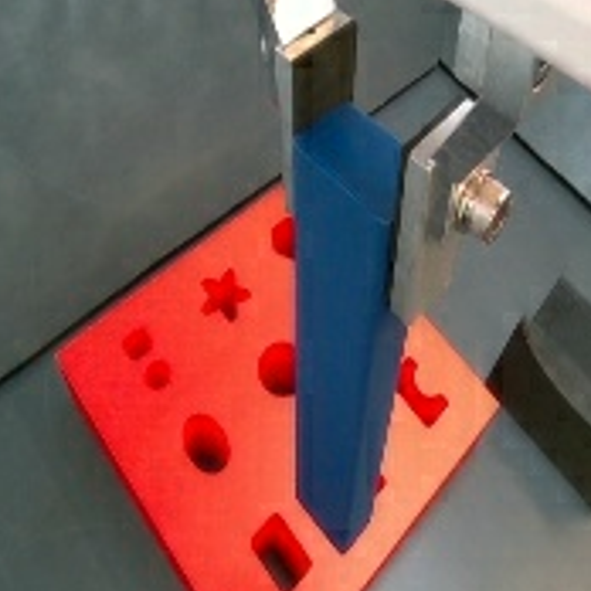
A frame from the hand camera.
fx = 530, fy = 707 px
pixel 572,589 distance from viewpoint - 374 millimetres
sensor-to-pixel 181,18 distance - 471 millimetres
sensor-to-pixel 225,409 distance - 368 millimetres
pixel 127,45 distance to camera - 448 millimetres
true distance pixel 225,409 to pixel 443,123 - 277 millimetres
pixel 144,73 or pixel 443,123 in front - pixel 443,123
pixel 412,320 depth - 137 millimetres
